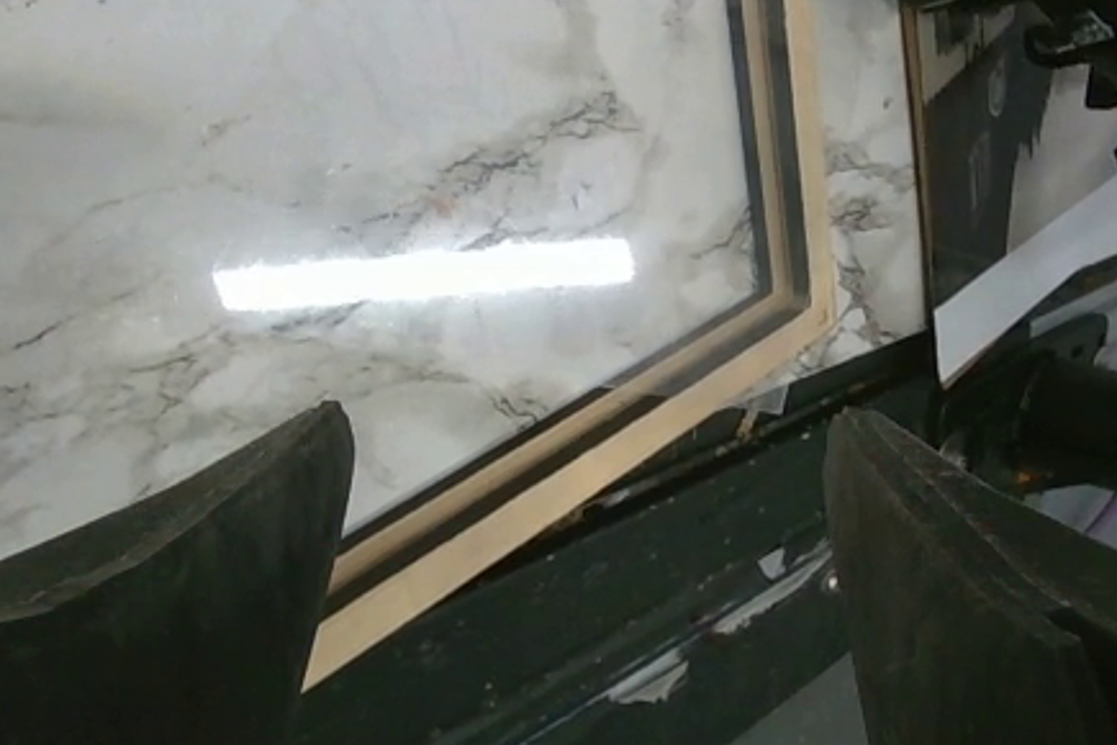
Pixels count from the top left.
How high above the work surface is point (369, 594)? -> approx. 0.018 m
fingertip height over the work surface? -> approx. 0.126 m
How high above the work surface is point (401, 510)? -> approx. 0.000 m
